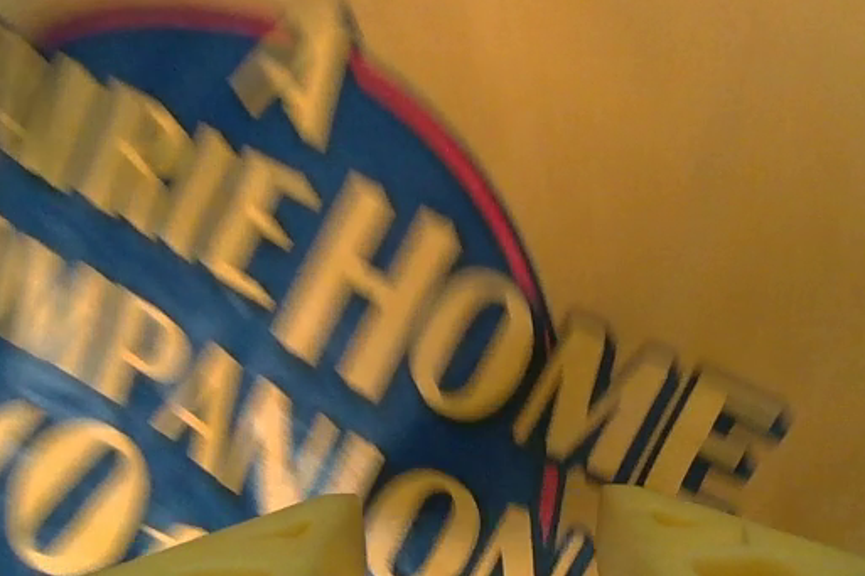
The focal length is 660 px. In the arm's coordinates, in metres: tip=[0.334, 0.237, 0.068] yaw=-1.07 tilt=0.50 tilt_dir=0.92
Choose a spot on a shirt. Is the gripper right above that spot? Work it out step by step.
Shirt: at (742, 90)
Going straight down, the gripper lands at: (511, 474)
Offset right in the picture ≈ 0.041 m
Offset up in the picture ≈ 0.065 m
Picture right, in the arm's axes = (cos(yaw), sin(yaw)) = (cos(-1.07), sin(-1.07)) = (0.480, -0.877)
Picture up, in the arm's axes = (-sin(yaw), cos(yaw)) = (0.877, 0.480)
Move = offset right * picture right + offset up * picture up = 0.041 * (0.480, -0.877) + 0.065 * (0.877, 0.480) = (0.077, -0.005) m
Goal = tip + move = (0.334, 0.237) + (0.077, -0.005) = (0.411, 0.232) m
Length of the move = sqrt(0.077^2 + (-0.005)^2) = 0.077 m
Lined up (within 0.02 m)? 0.077 >= 0.02, so no
